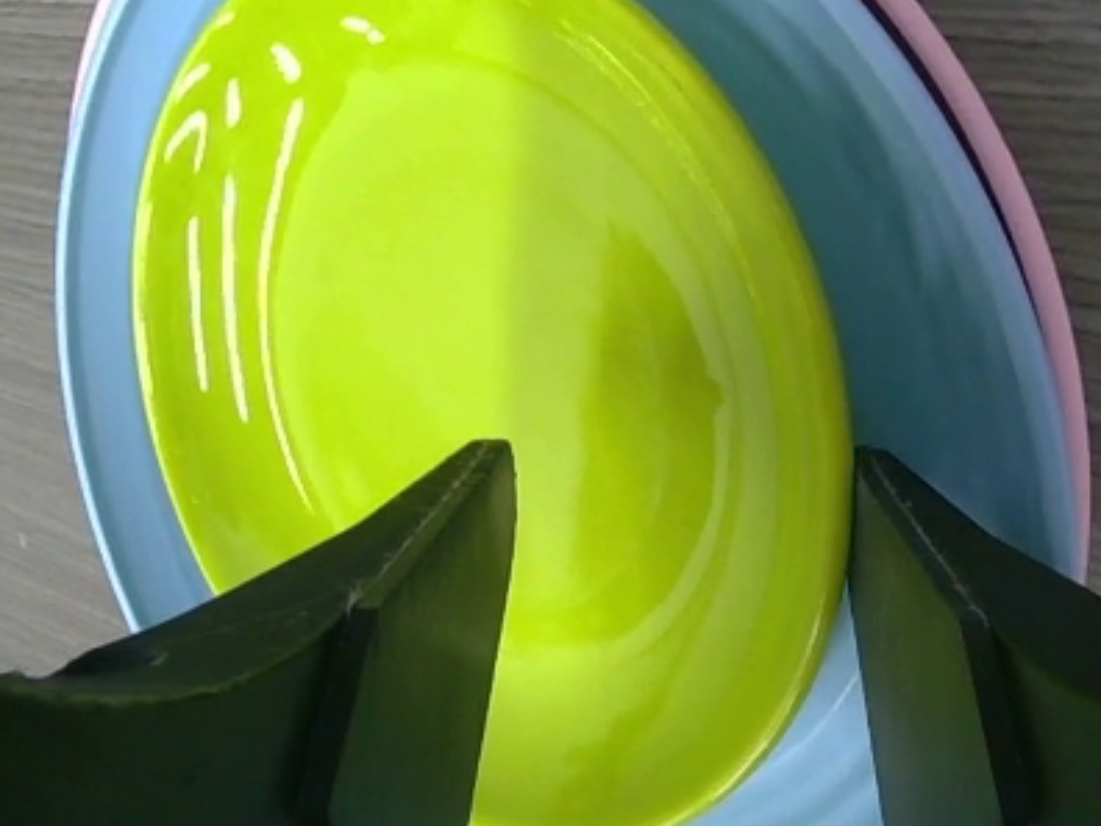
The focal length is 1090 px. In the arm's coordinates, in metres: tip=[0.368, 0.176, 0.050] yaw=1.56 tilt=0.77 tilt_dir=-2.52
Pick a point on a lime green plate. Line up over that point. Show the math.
Lime green plate: pixel (451, 198)
Going straight down, the gripper lands at: (699, 449)
Gap right in the picture ≈ -0.045 m
Gap up in the picture ≈ 0.032 m
Picture right, in the arm's axes = (cos(yaw), sin(yaw)) = (cos(1.56), sin(1.56)) = (0.011, 1.000)
Picture up, in the arm's axes = (-sin(yaw), cos(yaw)) = (-1.000, 0.011)
Move = gap right × picture right + gap up × picture up = -0.045 × (0.011, 1.000) + 0.032 × (-1.000, 0.011) = (-0.032, -0.045) m
Target = tip + move = (0.368, 0.176) + (-0.032, -0.045) = (0.336, 0.131) m
Distance to move = √((-0.032)² + (-0.045)²) = 0.055 m
Lined up to begin with (within 0.02 m)? 0.055 ≥ 0.02, so no
